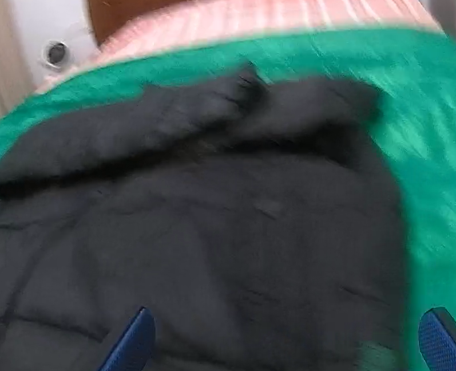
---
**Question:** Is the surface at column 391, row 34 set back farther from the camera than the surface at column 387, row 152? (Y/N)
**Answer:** Y

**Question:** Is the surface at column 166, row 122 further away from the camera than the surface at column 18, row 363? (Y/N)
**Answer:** Y

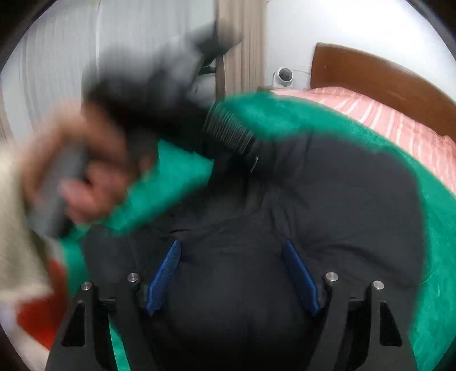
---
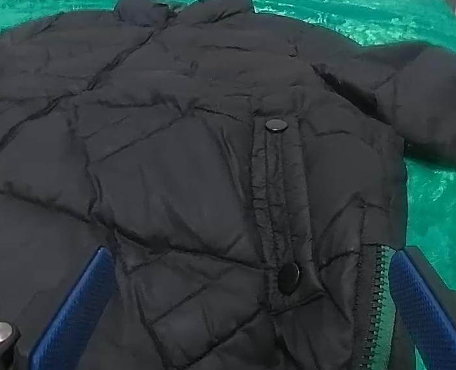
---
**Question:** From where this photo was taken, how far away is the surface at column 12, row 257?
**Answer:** 6.8 inches

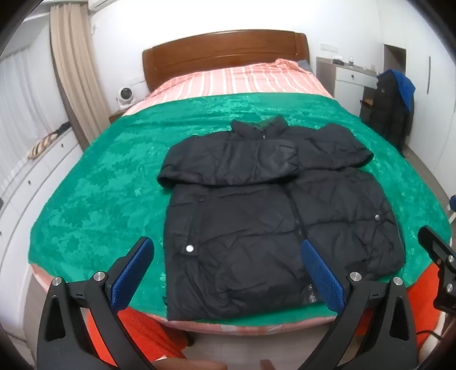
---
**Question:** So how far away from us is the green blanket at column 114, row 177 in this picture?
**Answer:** 19.1 inches

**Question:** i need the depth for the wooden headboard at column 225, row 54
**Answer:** 53.6 inches

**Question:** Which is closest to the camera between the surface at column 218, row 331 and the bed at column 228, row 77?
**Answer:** the surface at column 218, row 331

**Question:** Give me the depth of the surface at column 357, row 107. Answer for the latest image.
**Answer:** 51.4 inches

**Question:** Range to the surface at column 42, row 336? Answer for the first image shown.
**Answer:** 7.5 inches

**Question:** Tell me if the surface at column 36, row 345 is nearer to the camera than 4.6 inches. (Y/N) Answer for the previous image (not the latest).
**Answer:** Y

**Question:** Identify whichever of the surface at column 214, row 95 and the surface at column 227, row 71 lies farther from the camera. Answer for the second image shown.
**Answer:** the surface at column 214, row 95

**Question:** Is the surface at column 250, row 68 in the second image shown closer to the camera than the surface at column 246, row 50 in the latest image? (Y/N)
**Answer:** N

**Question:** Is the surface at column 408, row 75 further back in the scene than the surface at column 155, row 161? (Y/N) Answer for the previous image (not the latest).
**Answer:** Y

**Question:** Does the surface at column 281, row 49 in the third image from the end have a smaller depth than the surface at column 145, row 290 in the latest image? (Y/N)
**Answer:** N

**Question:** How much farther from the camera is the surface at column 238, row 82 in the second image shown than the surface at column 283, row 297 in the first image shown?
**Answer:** 58.8 inches

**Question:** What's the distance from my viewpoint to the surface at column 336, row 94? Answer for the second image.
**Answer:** 42.3 inches

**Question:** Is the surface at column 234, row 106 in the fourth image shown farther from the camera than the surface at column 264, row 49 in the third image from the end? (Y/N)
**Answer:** N

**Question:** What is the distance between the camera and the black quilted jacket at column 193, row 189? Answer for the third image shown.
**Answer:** 8.5 inches

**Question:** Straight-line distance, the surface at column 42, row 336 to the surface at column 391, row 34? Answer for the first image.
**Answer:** 38.6 inches

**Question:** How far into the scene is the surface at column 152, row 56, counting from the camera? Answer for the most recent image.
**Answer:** 52.5 inches

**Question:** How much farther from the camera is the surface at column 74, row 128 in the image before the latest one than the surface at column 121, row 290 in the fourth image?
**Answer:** 7.2 inches

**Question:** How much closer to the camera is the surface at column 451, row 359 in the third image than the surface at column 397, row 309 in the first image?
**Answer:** 4.3 inches

